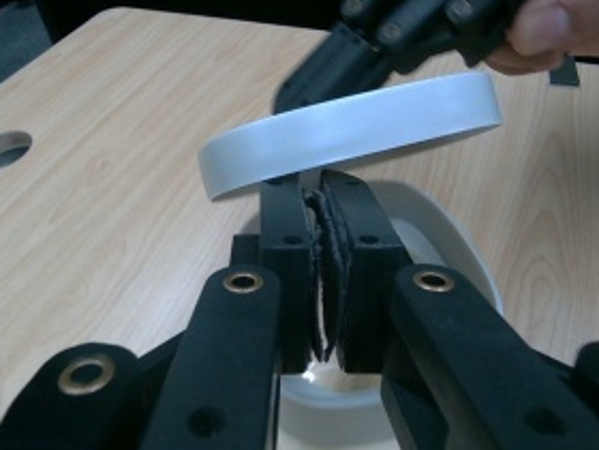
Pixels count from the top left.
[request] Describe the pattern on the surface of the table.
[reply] It has a light brown wood grain pattern with fine streaks.
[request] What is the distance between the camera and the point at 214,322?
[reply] 6.6 cm
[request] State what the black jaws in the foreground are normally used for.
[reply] gripping and holding objects
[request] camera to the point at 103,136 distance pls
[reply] 36.6 cm
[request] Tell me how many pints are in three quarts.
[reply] six pints
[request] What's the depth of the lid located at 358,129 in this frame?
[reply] 12.8 cm
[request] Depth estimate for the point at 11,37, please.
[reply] 176.7 cm
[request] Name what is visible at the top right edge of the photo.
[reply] a person's fingers
